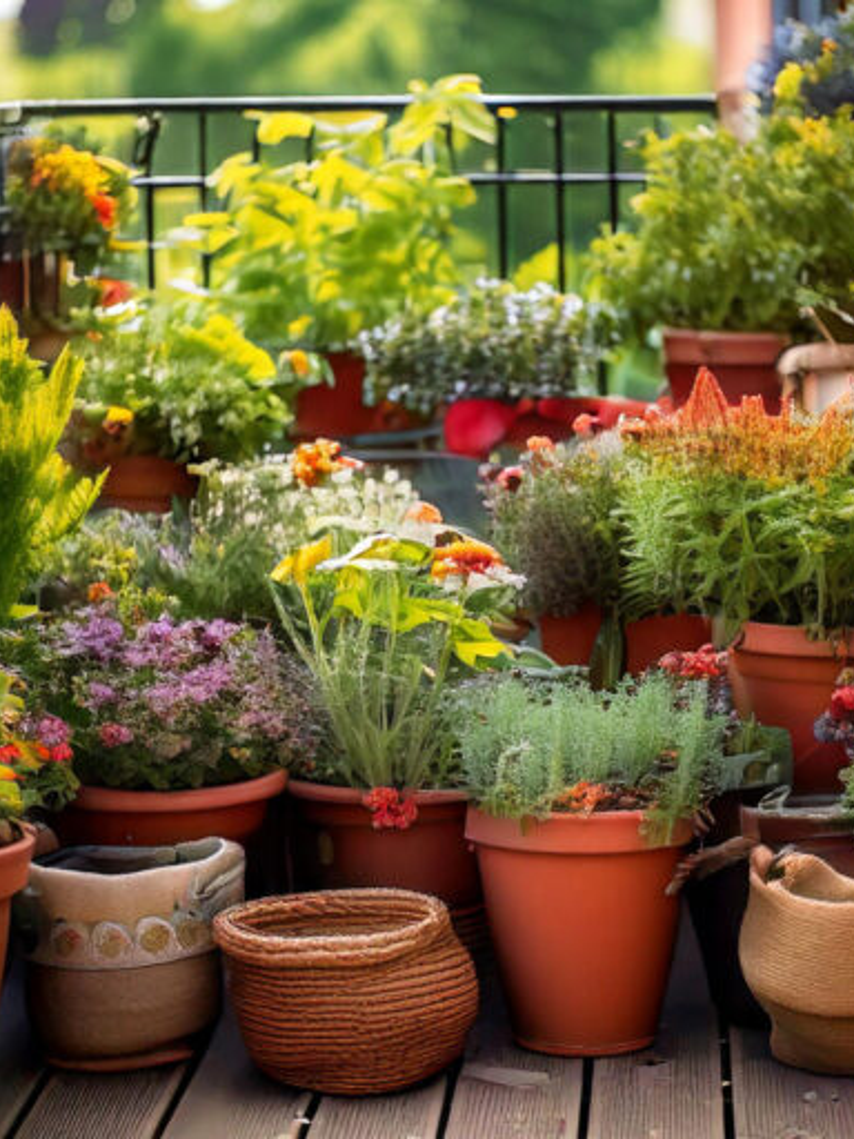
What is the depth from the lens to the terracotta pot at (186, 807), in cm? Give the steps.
Opposite edges: (56, 824), (273, 805)
True size parallel to the image plane ~ 35.7 cm
Size in pixels = sqrt((273 - 56)**2 + (824 - 805)**2) = 218 px
Focal length ~ 2030 px
Distance = focal length * true size / size in pixels = 2030 * 35.7 / 218 = 332.4 cm
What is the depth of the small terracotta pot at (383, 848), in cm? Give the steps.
Opposite edges: (291, 845), (475, 857)
True size parallel to the image plane ~ 31.1 cm
Size in pixels = sqrt((475 - 291)**2 + (857 - 845)**2) = 184 px
Distance = focal length * true size / size in pixels = 2030 * 31.1 / 184 = 343.1 cm
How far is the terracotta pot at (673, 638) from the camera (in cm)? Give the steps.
Opposite edges: (624, 656), (710, 621)
True size parallel to the image plane ~ 18.7 cm
Size in pixels = sqrt((710 - 624)**2 + (656 - 621)**2) = 93 px
Distance = focal length * true size / size in pixels = 2030 * 18.7 / 93 = 408.2 cm
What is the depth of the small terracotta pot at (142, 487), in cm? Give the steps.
Opposite edges: (105, 477), (196, 491)
True size parallel to the image plane ~ 22.6 cm
Size in pixels = sqrt((196 - 105)**2 + (491 - 477)**2) = 92 px
Distance = focal length * true size / size in pixels = 2030 * 22.6 / 92 = 498.7 cm
